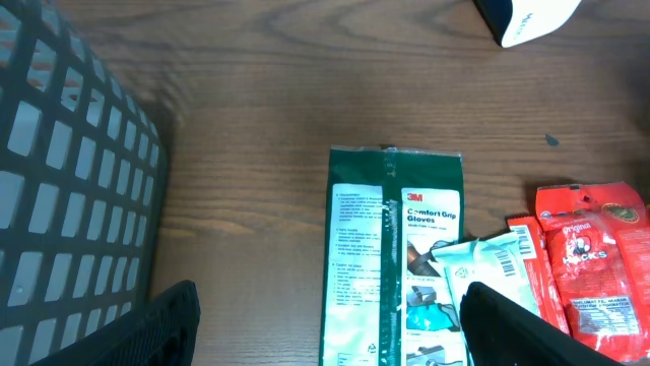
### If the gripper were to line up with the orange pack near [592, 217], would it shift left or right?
right

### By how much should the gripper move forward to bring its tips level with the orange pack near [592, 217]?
approx. 19.0 cm

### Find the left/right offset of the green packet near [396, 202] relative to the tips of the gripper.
right 6.9 cm

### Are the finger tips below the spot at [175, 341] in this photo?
no

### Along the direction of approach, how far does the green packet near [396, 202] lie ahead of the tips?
approx. 21.8 cm

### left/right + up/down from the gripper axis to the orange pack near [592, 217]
right 24.8 cm; down 9.1 cm

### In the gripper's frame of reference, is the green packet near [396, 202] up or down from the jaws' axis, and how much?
down 9.1 cm

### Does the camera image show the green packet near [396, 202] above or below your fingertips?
above

